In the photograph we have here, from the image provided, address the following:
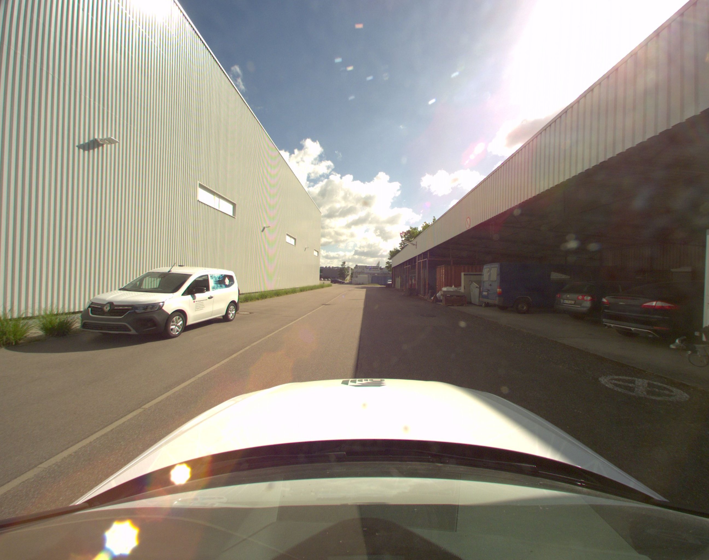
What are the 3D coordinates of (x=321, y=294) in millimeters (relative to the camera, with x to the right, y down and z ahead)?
(-3802, 1587, 26389)

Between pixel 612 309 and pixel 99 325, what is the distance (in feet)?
39.3

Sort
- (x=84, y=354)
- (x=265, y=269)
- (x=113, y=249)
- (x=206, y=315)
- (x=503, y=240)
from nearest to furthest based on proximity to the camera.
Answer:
(x=84, y=354)
(x=206, y=315)
(x=113, y=249)
(x=503, y=240)
(x=265, y=269)

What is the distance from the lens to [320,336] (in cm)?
715

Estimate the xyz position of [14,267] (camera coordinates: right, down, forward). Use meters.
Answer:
(-9.34, -0.29, 7.18)

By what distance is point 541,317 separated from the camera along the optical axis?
10.6 meters

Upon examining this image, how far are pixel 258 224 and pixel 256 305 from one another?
11074mm

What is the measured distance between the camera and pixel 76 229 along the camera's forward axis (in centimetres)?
867

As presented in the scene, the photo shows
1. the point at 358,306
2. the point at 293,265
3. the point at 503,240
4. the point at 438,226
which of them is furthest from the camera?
the point at 293,265

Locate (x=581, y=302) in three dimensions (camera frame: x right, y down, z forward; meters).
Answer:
(7.48, 0.78, 8.92)

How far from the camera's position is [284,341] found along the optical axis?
6.62m

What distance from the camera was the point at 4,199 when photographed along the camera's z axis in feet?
22.8

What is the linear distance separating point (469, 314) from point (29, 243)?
48.7 ft

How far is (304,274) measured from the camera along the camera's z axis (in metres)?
39.9

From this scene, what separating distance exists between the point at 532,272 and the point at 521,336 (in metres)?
6.09

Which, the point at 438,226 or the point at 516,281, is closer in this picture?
the point at 516,281

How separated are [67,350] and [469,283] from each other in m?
16.9

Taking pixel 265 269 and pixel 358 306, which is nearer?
pixel 358 306

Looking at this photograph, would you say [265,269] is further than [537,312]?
Yes

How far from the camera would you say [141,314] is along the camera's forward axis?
587 centimetres

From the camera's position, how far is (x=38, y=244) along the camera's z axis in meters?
7.69

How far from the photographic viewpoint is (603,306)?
691cm

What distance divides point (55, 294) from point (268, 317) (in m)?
6.28
